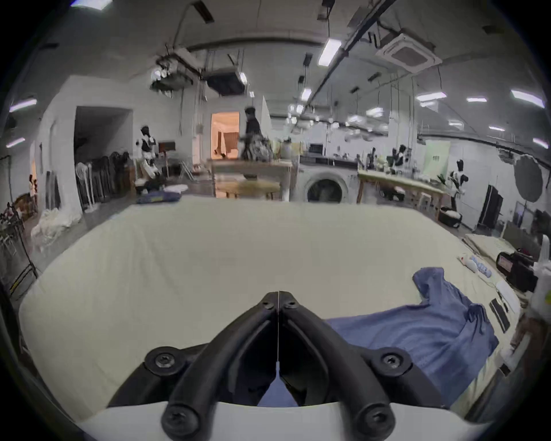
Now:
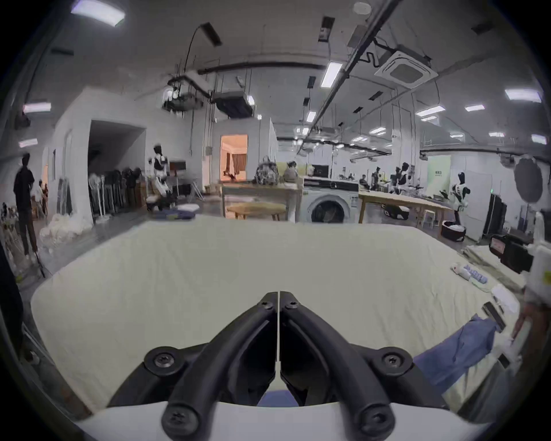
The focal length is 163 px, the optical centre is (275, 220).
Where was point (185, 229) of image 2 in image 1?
[169, 213]
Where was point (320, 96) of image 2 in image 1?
[316, 74]
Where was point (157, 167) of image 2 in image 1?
[144, 149]
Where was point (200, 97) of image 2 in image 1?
[190, 75]
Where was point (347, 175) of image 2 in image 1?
[341, 154]
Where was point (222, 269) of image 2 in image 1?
[208, 261]
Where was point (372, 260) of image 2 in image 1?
[378, 247]
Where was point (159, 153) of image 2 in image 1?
[147, 135]
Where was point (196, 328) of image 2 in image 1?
[178, 342]
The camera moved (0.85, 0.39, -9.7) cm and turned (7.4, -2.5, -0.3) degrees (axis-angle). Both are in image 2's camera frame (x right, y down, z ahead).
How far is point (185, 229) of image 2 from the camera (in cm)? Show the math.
In image 1: (169, 213)
Lens distortion: too large to triangulate
Depth by eye ≈ 78.6 cm
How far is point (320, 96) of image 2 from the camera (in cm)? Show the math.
In image 1: (316, 74)
Lens distortion: too large to triangulate
Depth by eye ≈ 662.4 cm
